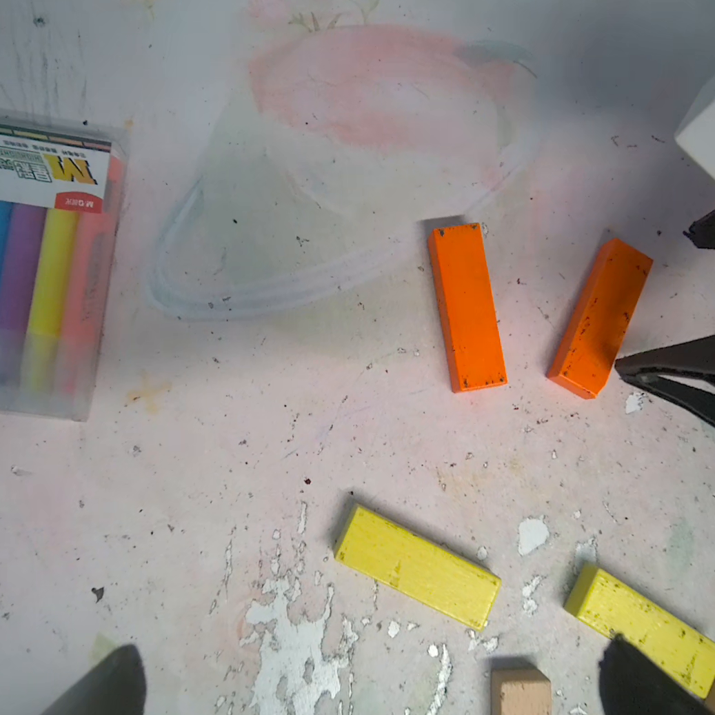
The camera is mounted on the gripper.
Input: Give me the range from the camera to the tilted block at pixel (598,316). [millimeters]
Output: About 271 mm from the camera.
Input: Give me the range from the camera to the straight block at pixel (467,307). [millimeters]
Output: About 262 mm from the camera.
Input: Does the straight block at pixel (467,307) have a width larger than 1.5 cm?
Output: Yes.
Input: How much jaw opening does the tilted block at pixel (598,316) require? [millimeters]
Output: About 33 mm.
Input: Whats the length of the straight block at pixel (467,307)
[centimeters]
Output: 8.9 cm end to end.
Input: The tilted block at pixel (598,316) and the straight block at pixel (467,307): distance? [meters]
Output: The distance is about 0.079 m.
